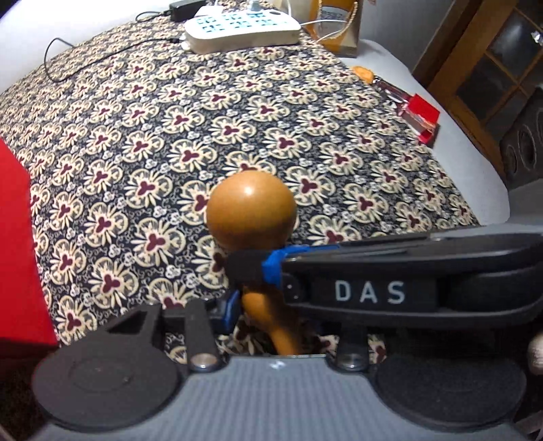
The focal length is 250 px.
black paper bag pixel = not found
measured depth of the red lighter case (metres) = 0.452
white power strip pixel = column 243, row 29
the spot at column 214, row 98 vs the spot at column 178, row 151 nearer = spot at column 178, row 151
